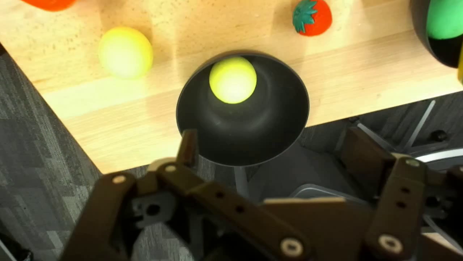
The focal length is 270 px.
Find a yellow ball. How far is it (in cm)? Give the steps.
Location: (233, 80)
Edge pixels: (211, 91), (254, 69)
Span in the image = √((254 - 211)² + (91 - 69)²) = 48 px
Real span ≈ 5.9 cm
Depth = focal length × real span / span in the image = 270 × 5.9 / 48 = 33.2 cm
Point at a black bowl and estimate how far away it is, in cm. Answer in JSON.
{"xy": [249, 145], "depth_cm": 40.1}
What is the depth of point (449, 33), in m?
0.303
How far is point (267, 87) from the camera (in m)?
0.383
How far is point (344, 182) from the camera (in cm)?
145.0
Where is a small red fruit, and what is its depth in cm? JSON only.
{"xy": [319, 19], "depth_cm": 29.3}
